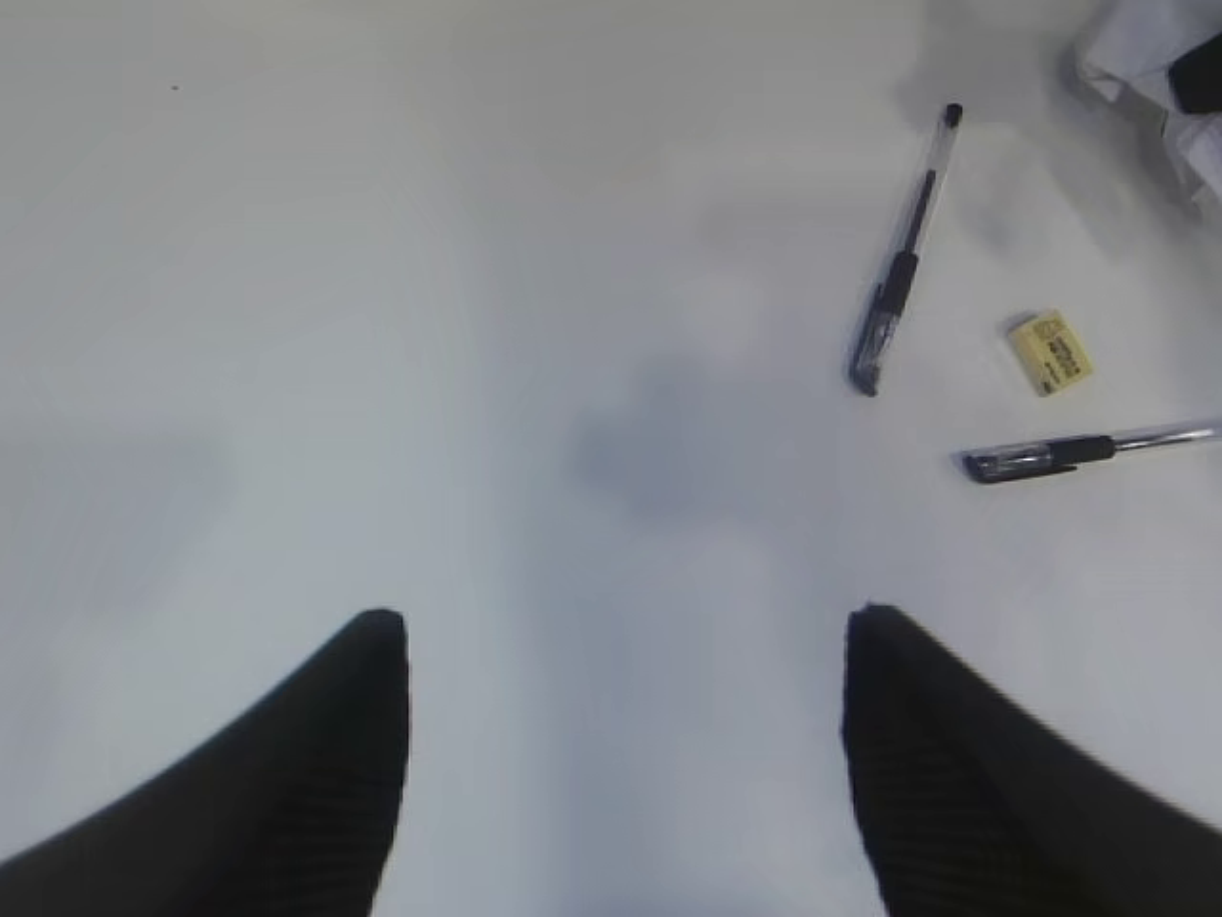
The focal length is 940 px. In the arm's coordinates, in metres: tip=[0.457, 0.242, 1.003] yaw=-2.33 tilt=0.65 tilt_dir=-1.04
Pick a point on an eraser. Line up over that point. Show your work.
Eraser: pixel (1051, 352)
Spot straight below the gripper: (487, 668)
Error right in the image ≈ 0.233 m
Error up in the image ≈ 0.135 m
Image right, in the arm's axes = (cos(yaw), sin(yaw)) = (cos(-2.33), sin(-2.33)) = (-0.688, -0.725)
Image up, in the arm's axes = (-sin(yaw), cos(yaw)) = (0.725, -0.688)
Move = error right × image right + error up × image up = 0.233 × (-0.688, -0.725) + 0.135 × (0.725, -0.688) = (-0.062, -0.262) m
Goal = tip + move = (0.457, 0.242) + (-0.062, -0.262) = (0.395, -0.020) m
Length of the move = √((-0.062)² + (-0.262)²) = 0.269 m
Lined up already (within 0.02 m)? 0.269 ≥ 0.02, so no
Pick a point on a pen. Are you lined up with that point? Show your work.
Pen: pixel (888, 300)
Spot straight below the gripper: (487, 668)
Error right in the image ≈ 0.162 m
Error up in the image ≈ 0.154 m
Image right, in the arm's axes = (cos(yaw), sin(yaw)) = (cos(-2.33), sin(-2.33)) = (-0.688, -0.725)
Image up, in the arm's axes = (-sin(yaw), cos(yaw)) = (0.725, -0.688)
Move = error right × image right + error up × image up = 0.162 × (-0.688, -0.725) + 0.154 × (0.725, -0.688) = (0.000, -0.223) m
Goal = tip + move = (0.457, 0.242) + (0.000, -0.223) = (0.457, 0.019) m
Length of the move = √(0.000² + (-0.223)²) = 0.223 m
Lined up (within 0.02 m)? 0.223 ≥ 0.02, so no
